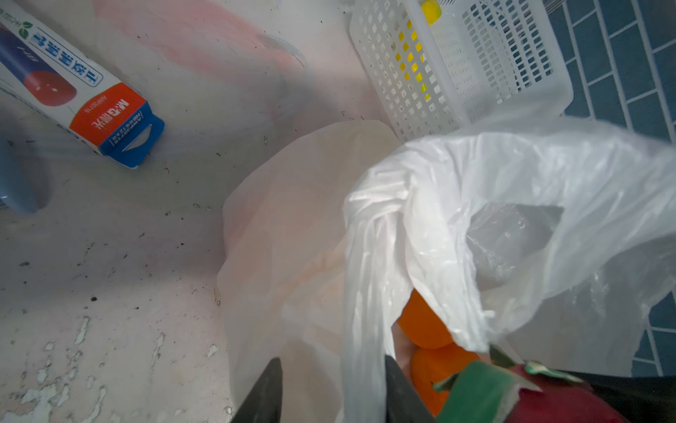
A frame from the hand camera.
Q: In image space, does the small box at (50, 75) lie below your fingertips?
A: No.
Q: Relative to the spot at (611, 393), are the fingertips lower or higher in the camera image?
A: The fingertips are higher in the camera image.
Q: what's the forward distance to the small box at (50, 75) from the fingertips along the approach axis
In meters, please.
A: The small box at (50, 75) is 0.12 m ahead.
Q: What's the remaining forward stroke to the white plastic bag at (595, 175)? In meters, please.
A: Looks like 0.03 m.
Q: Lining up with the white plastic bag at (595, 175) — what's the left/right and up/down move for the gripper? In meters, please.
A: I'd say 0.11 m right and 0.06 m up.
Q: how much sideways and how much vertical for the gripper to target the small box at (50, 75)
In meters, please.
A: Just 0.19 m left and 0.10 m up.
